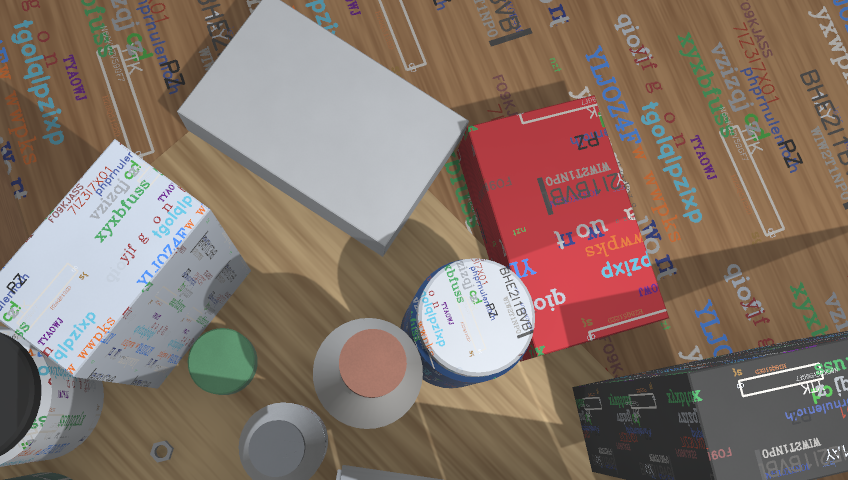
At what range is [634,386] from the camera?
488 mm

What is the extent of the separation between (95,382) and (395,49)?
321mm

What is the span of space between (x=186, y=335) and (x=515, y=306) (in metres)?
0.222

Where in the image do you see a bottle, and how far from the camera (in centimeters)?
[283, 443], 47.2 centimeters

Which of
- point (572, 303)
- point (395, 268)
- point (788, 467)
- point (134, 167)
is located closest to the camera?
point (788, 467)

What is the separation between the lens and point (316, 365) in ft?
1.537

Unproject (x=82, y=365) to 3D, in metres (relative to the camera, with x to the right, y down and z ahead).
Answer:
(-0.163, 0.060, 0.414)

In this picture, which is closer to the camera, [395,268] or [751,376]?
[751,376]

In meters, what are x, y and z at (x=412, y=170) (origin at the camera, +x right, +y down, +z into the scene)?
(-0.008, -0.048, 0.600)

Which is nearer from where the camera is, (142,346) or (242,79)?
(142,346)

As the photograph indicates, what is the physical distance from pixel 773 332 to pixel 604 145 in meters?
0.195

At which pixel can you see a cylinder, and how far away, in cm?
(222,361), 58.3 cm

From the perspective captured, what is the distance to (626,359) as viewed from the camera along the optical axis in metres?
0.630

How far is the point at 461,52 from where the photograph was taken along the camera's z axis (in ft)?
2.184

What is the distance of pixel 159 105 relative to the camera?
2.090ft

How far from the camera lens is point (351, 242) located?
2.062ft

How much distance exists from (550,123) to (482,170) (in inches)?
2.31

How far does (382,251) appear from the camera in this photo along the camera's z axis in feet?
2.001

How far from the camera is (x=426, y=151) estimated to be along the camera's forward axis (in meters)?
0.604
